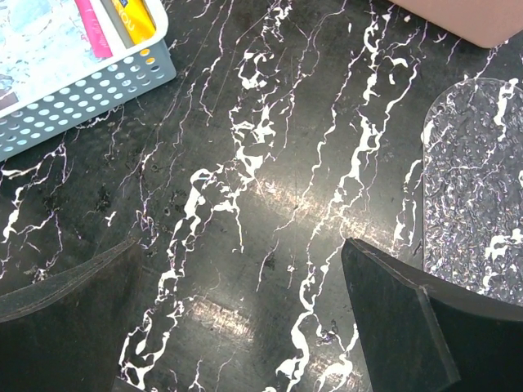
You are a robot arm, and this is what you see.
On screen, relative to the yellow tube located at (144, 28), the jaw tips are lower.
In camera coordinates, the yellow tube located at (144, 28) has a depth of 33.6 cm.
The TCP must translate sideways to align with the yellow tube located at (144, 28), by 8.7 cm to the left.
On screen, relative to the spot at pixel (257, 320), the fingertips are higher.
